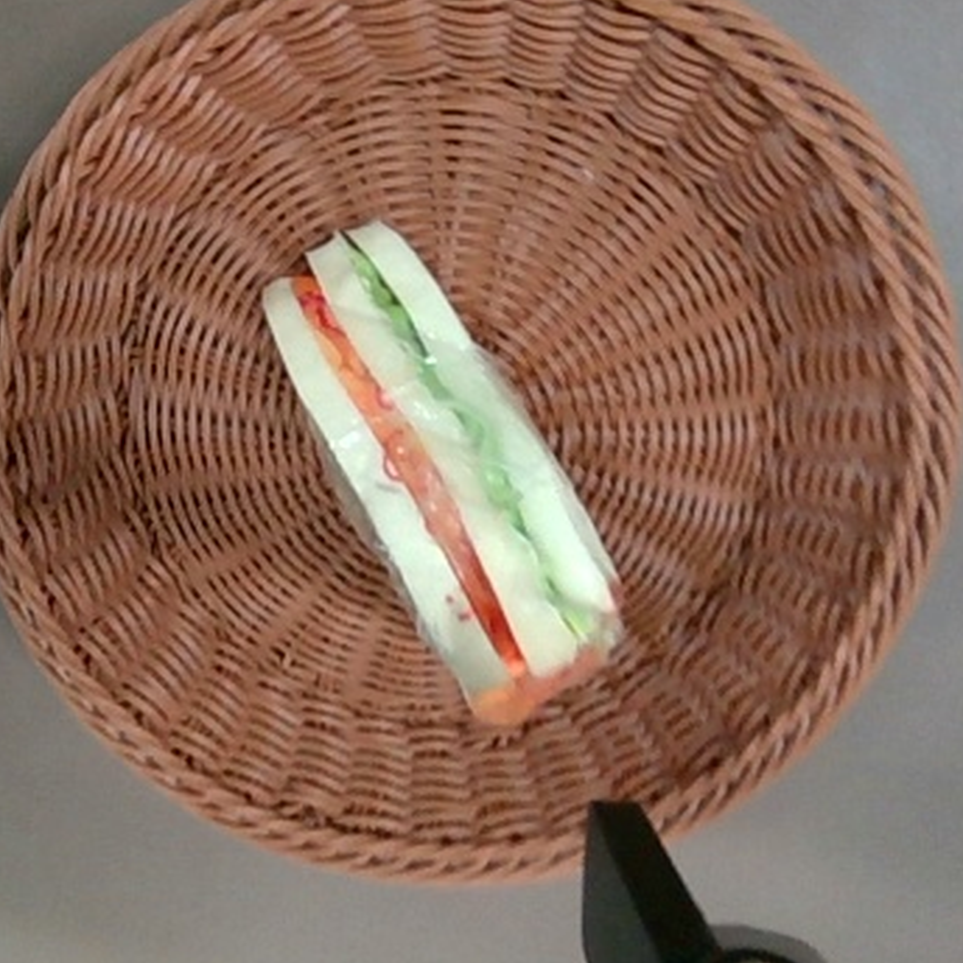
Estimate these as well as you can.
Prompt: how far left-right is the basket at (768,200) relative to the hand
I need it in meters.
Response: 0.134 m right

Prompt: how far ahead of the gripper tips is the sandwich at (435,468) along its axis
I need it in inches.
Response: 5.0 in

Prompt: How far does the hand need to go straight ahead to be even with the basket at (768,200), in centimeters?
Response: 17.2 cm

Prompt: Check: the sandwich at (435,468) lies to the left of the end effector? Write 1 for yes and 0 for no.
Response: 0

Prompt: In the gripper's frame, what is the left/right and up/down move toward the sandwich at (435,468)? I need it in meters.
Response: 0.034 m right, then 0.032 m up

